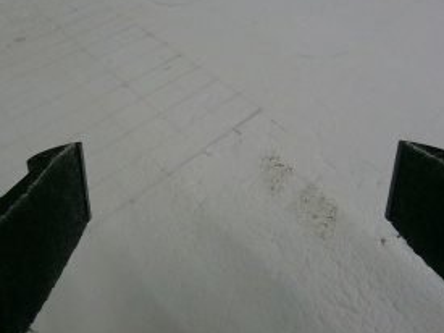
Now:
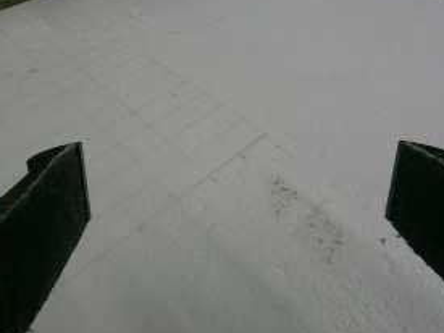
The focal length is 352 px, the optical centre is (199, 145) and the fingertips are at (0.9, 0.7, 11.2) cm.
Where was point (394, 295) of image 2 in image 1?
[386, 269]
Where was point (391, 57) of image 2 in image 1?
[389, 36]
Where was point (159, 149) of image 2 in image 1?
[151, 122]
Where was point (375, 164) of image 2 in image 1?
[370, 141]
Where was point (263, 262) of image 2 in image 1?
[257, 236]
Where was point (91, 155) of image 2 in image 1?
[81, 127]
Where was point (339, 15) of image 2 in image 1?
out of view
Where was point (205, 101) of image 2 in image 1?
[200, 74]
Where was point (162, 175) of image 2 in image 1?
[155, 149]
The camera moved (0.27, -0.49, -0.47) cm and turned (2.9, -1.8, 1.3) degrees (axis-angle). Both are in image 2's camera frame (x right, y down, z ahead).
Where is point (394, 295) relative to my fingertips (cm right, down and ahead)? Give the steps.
In image 1: (386, 269)
Lens distortion: small
Corrected for the turn = (386, 269) rotated by (-2.9, 1.8, -1.3) degrees = (407, 287)
Shift in x = 407 − 394 = 13 px
Pixels from centre = 407 − 199 = 208 px
Depth = (focal length × move right − pixels from centre × move ahead) / shift = (352 × 0.27 − 208 × (-0.47)) / 13 = (95.04 − (-97.76)) / 13 = 192.8 / 13 = 14.8 cm
Right of the camera = (x − centre x) × depth / focal length = (394 − 199) × 14.8 / 352 = 8.2 cm
Down from the camera = (y − centre y) × depth / focal length = (295 − 145) × 14.8 / 352 = 6.3 cm
From the fingertips = (right, down, depth) − fingertips = (8.2, 6.3, 14.8) − (0.9, 0.7, 11.2) = (7.3, 5.6, 3.6) cm
Between the fingers? no
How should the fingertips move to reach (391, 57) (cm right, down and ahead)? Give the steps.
In image 1: (389, 36)
Lens distortion: small
Corrected for the turn = (389, 36) rotated by (-2.9, 1.8, -1.3) degrees = (398, 49)
Shift in y = 49 − 57 = -8 px, too small to triangulate
Estimated depth ≈ 26.4 cm
Right of the camera = (x − centre x) × depth / focal length = (391 − 199) × 26.4 / 352 = 14.4 cm
Down from the camera = (y − centre y) × depth / focal length = (57 − 145) × 26.4 / 352 = -6.6 cm
From the fingertips = (right, down, depth) − fingertips = (14.4, -6.6, 26.4) − (0.9, 0.7, 11.2) = (13.5, -7.3, 15.2) cm
Between the fingers? no
